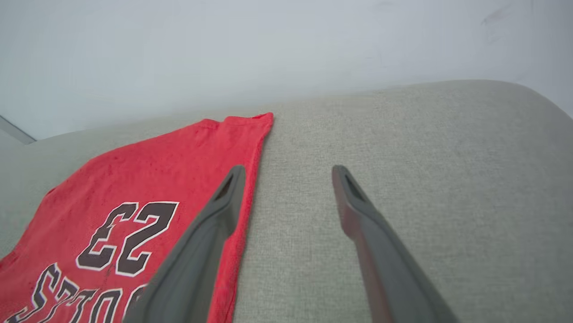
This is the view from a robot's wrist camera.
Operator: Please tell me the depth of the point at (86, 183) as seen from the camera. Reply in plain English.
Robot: About 0.309 m.
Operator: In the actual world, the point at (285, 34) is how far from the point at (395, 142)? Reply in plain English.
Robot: Best guess: 0.315 m.
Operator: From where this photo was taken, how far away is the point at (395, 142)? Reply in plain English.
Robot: Roughly 0.253 m from the viewpoint.
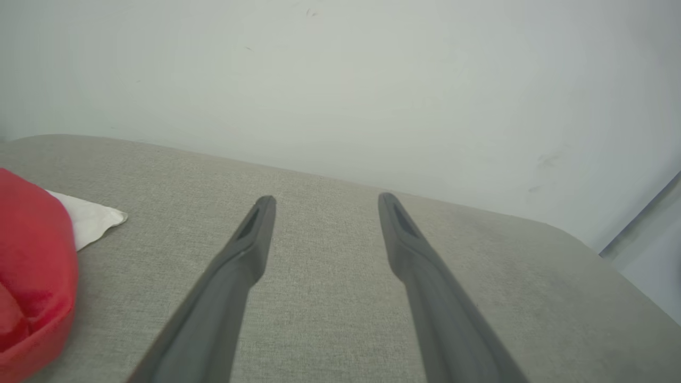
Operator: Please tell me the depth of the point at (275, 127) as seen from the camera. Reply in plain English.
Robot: About 0.591 m.
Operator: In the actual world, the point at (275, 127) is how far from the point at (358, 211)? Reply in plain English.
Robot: Best guess: 0.316 m.
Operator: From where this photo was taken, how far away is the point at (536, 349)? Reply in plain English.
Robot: Roughly 0.257 m from the viewpoint.
